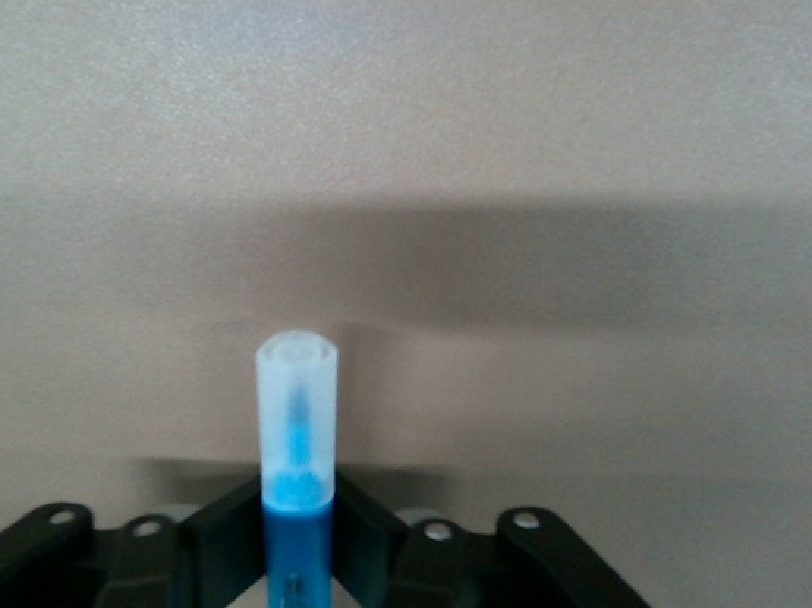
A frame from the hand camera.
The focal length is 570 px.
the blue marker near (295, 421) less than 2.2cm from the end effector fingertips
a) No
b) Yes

a

